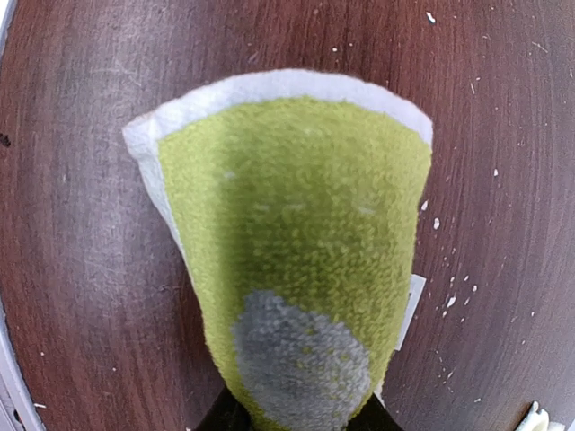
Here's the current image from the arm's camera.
Input: Which side of centre, right or left, is the only one the white tag at [418, 282] is present in?
A. right
B. left
Output: A
Input: Which half of the picture would contain the white tag at [418, 282], left or right, after a flip that keeps the left and right edges where they are?
A. right
B. left
Output: A
